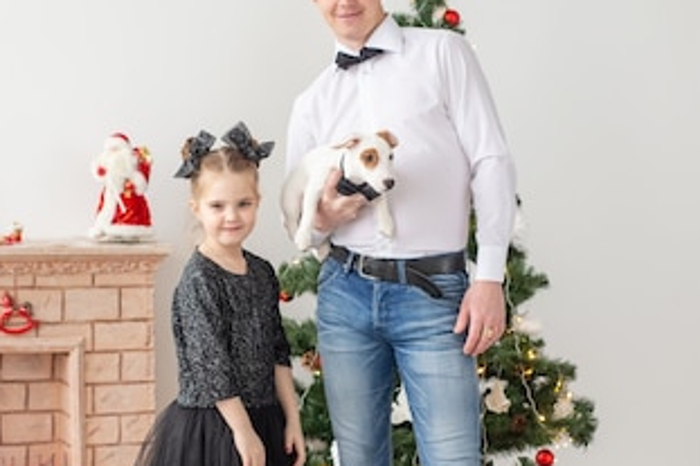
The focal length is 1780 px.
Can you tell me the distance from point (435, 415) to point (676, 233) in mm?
2055

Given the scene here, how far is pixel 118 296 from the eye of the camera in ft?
15.1

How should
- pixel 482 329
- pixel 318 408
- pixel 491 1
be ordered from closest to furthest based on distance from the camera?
pixel 482 329 → pixel 318 408 → pixel 491 1

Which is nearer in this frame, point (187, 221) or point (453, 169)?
point (453, 169)

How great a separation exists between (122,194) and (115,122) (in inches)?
11.2

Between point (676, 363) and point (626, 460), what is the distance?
12.7 inches

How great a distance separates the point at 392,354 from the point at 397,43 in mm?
622

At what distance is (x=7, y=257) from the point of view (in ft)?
14.6

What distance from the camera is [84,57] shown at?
474 cm

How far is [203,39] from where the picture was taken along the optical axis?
4849 millimetres

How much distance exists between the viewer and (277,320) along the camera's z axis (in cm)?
367

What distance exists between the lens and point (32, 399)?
4673 millimetres

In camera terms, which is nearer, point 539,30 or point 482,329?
point 482,329

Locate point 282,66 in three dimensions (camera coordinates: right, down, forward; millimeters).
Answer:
(-186, -458, 4914)

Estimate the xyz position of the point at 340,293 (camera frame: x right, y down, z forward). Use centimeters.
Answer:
(-2, 12, 358)

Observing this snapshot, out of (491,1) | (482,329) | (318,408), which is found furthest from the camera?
(491,1)

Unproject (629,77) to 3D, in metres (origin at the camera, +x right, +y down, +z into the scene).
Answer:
(0.81, -0.45, 5.24)

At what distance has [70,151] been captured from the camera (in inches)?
186

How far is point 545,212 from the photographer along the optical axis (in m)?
5.15

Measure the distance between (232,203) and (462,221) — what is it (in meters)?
0.46

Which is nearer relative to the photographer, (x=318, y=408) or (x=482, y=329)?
(x=482, y=329)

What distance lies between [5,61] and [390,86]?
1506 millimetres

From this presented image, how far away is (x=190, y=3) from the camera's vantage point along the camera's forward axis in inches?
190
